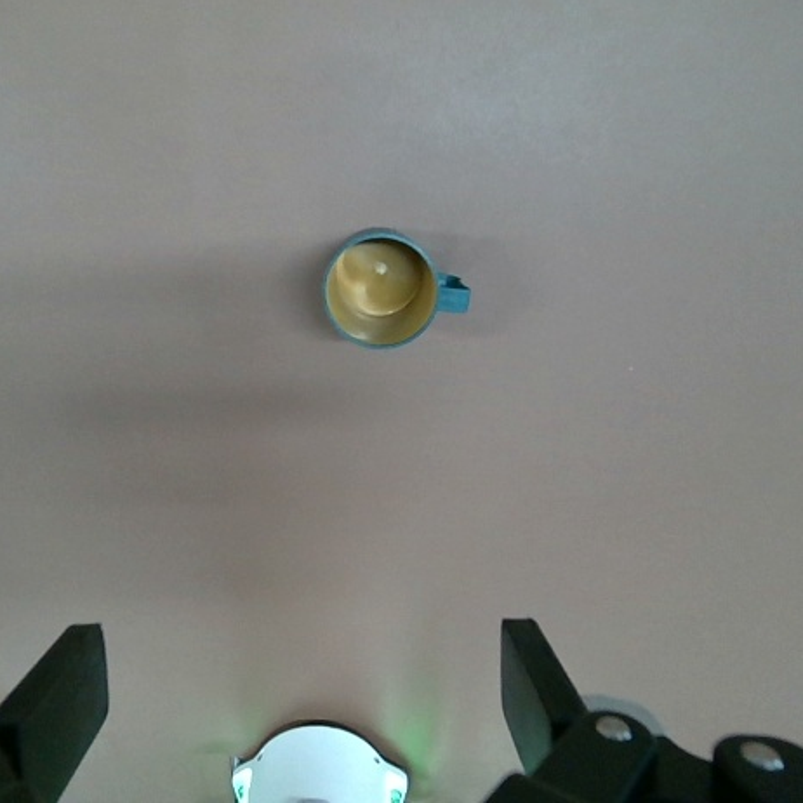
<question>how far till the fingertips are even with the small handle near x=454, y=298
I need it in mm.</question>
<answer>362 mm</answer>
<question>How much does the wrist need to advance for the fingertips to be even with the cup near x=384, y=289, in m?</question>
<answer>0.418 m</answer>
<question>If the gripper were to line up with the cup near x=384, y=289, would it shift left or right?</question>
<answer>right</answer>
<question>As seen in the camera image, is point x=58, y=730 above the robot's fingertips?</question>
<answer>no</answer>
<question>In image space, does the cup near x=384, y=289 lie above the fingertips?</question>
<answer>yes</answer>
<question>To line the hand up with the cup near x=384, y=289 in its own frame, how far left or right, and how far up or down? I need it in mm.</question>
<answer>right 45 mm, up 96 mm</answer>
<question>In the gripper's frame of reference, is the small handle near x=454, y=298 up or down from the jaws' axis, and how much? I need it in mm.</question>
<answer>up 87 mm</answer>
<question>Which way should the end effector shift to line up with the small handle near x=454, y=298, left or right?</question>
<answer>right</answer>
